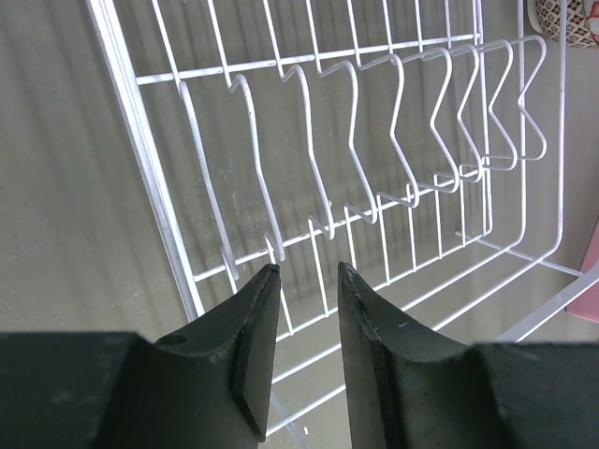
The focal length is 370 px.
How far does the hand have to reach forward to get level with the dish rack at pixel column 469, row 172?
Around 0.182 m to go.
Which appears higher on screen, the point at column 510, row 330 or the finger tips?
In the image, the finger tips appear higher than the point at column 510, row 330.
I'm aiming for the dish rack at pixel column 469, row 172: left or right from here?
Confirmed: right.
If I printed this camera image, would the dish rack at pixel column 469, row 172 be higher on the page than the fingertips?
Yes.
